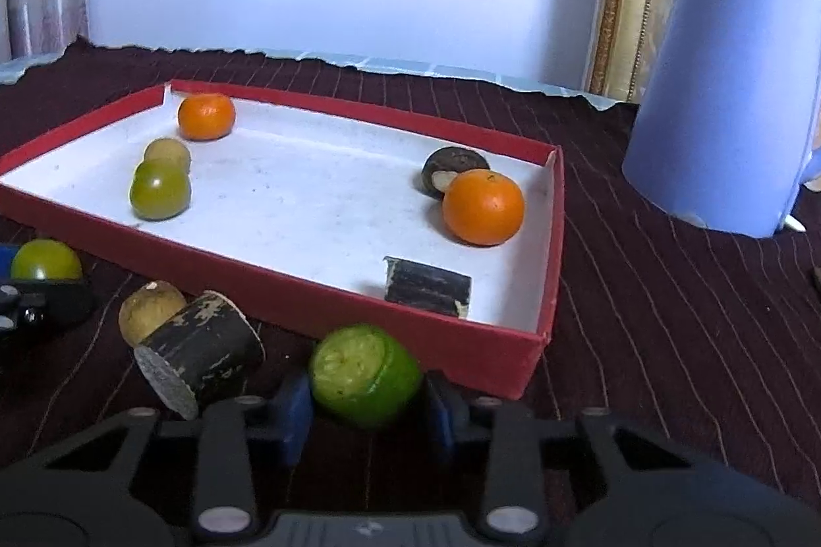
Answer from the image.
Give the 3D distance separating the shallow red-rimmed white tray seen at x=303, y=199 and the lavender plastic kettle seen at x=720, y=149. 28.5 centimetres
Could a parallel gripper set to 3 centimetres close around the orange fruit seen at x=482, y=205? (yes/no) no
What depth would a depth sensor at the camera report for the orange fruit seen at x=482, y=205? 23.5 centimetres
